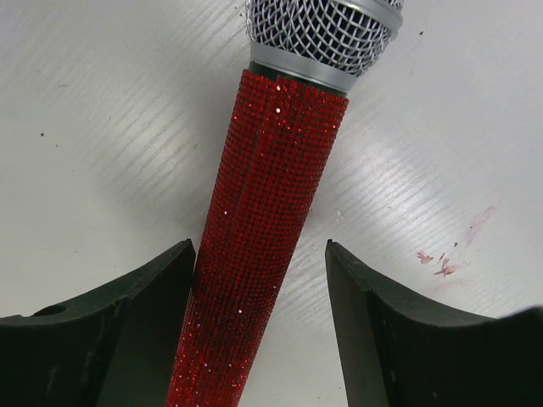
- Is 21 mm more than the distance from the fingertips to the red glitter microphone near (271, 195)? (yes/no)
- no
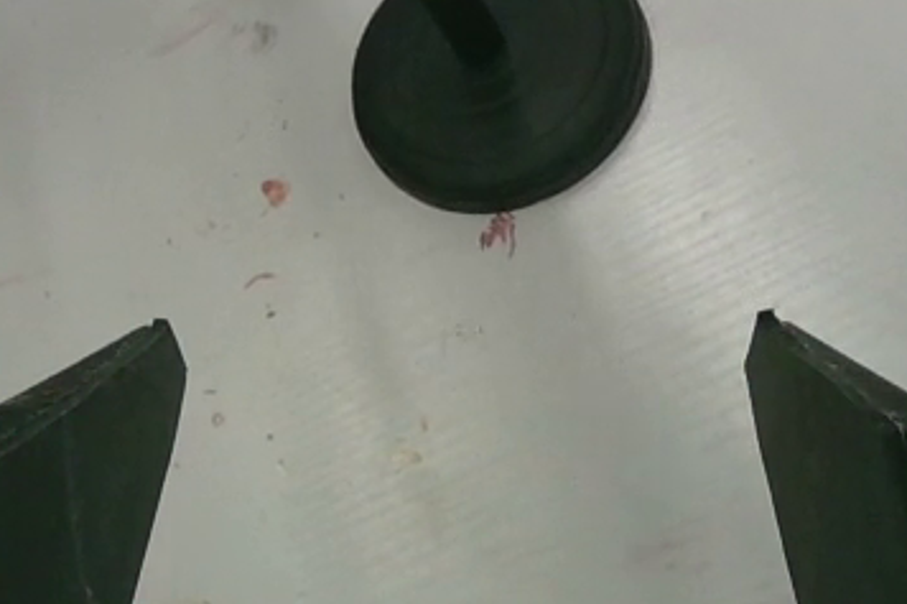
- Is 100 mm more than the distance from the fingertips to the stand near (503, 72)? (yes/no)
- no
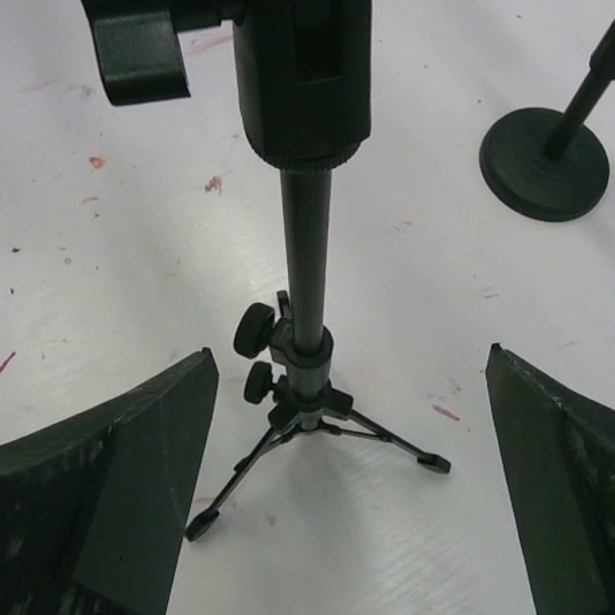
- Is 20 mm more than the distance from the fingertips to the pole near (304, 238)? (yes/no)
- no
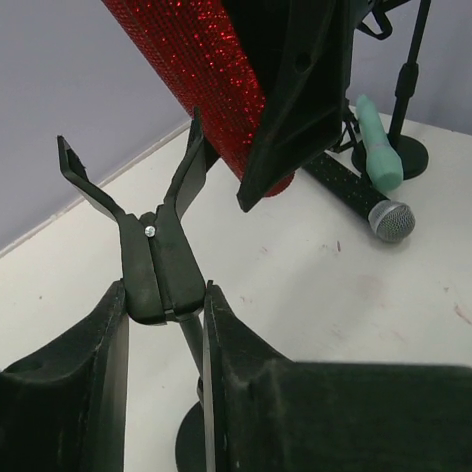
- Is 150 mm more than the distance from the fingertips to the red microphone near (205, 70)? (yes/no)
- yes
